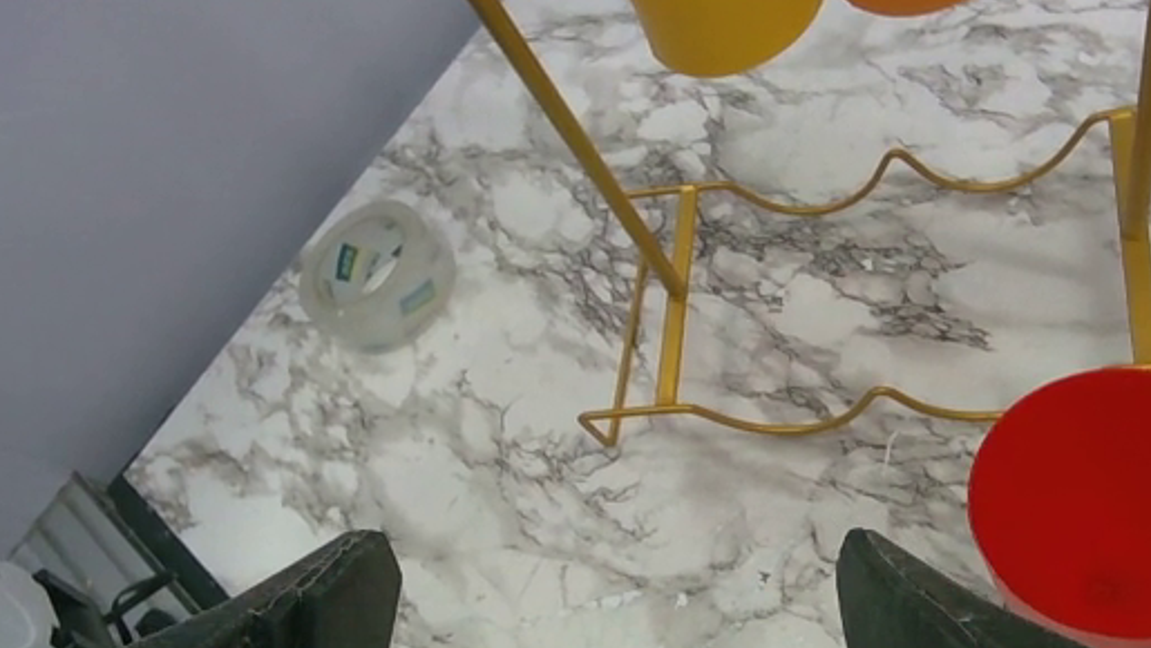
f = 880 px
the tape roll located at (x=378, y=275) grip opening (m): 0.106
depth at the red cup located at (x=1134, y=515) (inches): 11.3
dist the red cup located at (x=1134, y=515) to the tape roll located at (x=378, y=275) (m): 0.559
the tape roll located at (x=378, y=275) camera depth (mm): 679
